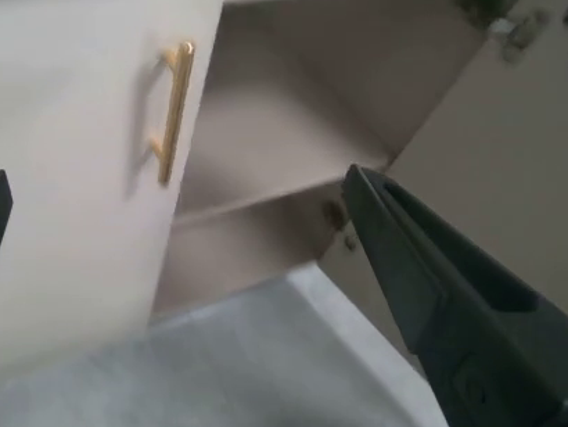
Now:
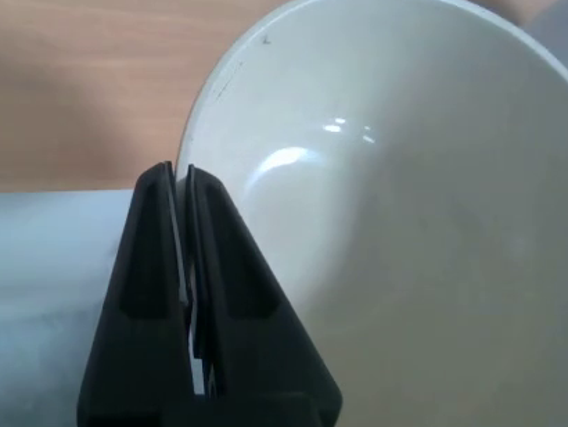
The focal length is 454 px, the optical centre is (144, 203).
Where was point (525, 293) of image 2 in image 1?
out of view
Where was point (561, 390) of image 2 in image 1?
out of view
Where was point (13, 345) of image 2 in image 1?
[68, 403]
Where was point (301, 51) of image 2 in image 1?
out of view
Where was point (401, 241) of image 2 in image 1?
out of view
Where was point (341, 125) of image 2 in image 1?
out of view
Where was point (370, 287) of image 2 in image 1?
out of view
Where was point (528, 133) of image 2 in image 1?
out of view
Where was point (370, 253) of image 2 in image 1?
out of view
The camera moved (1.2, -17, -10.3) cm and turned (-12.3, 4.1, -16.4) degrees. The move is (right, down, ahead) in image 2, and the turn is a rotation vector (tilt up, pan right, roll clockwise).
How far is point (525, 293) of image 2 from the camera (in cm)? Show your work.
Same point in image 1: out of view, so can't triangulate
Depth by eye ≈ 14.9 cm
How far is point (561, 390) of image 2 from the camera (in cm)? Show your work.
Same point in image 1: out of view, so can't triangulate
Depth by eye ≈ 13.0 cm
